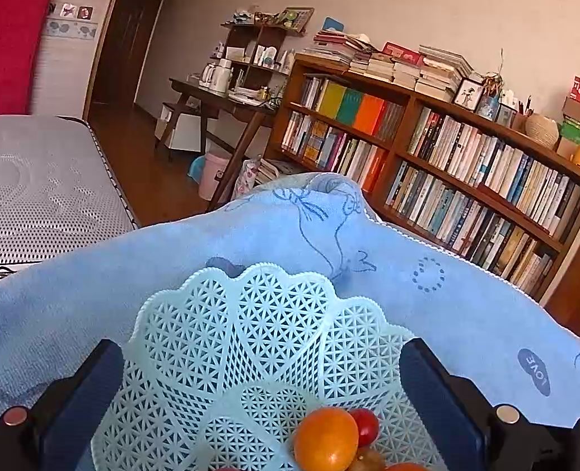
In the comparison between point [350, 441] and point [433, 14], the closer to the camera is point [350, 441].
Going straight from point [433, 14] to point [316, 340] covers 178cm.
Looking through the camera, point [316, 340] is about 24cm away.
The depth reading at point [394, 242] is 49cm.
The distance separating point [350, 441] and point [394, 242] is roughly 36cm.
